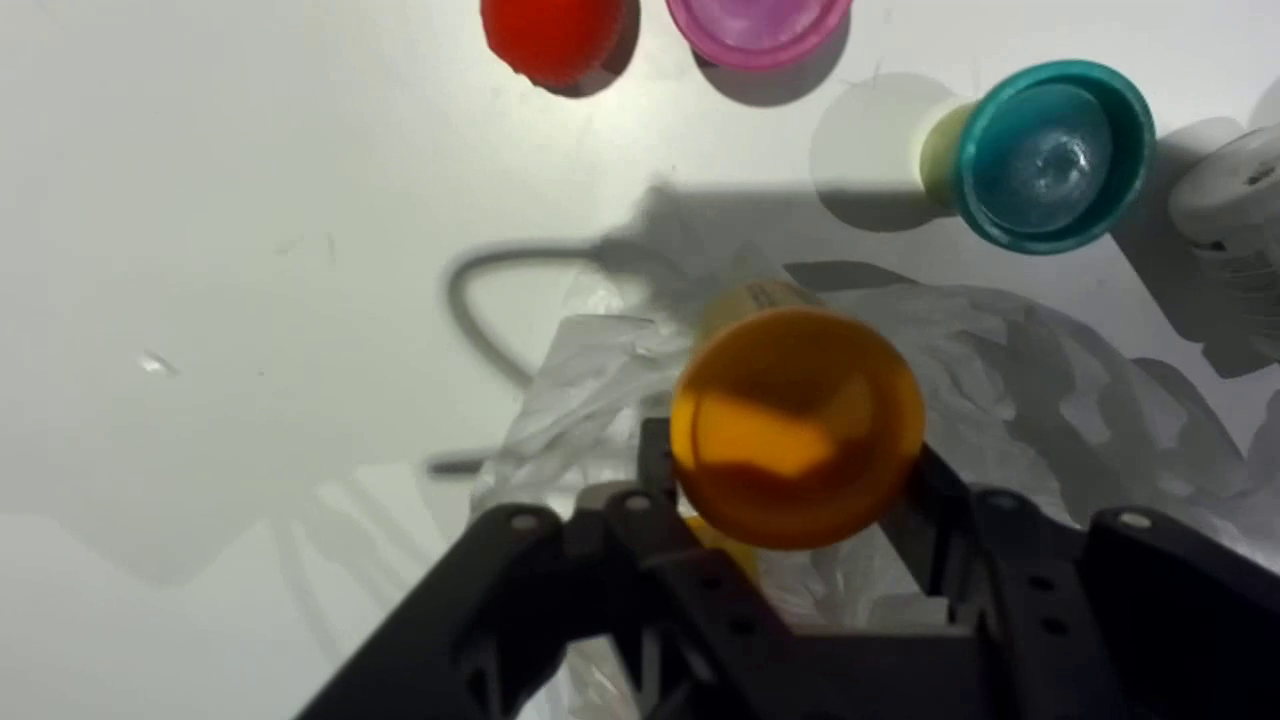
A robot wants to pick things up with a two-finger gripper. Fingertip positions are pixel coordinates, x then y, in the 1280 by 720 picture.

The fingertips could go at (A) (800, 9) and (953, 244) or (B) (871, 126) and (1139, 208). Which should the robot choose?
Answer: B

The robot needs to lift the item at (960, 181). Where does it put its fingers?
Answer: [[989, 279], [1033, 26]]

